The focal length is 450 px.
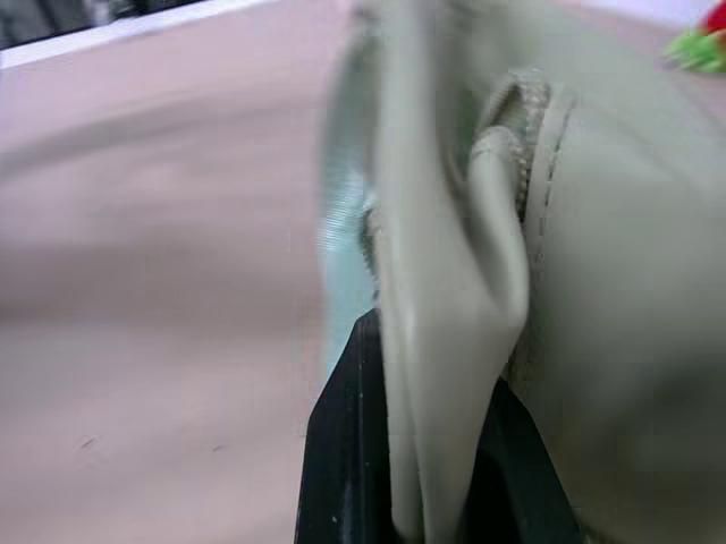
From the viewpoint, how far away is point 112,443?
228mm

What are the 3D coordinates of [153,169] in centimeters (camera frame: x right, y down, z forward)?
(-18.9, -9.4, 41.5)

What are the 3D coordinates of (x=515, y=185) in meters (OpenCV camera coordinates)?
(0.026, -0.014, 0.075)

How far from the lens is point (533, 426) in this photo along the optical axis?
0.063 m

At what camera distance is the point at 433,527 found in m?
0.058

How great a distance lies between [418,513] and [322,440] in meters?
0.015

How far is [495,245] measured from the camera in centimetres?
6.7

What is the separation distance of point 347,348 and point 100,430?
0.223 m

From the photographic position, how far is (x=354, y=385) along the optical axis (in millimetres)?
65

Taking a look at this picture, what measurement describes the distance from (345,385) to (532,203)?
45mm

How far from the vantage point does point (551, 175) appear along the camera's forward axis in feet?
0.257

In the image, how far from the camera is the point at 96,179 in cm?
41.4

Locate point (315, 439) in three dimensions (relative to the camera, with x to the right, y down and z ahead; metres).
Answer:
(-0.006, 0.023, 0.061)

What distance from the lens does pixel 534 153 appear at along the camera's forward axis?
0.079m

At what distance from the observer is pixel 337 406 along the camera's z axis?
64mm

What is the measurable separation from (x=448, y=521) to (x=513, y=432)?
1.5 centimetres
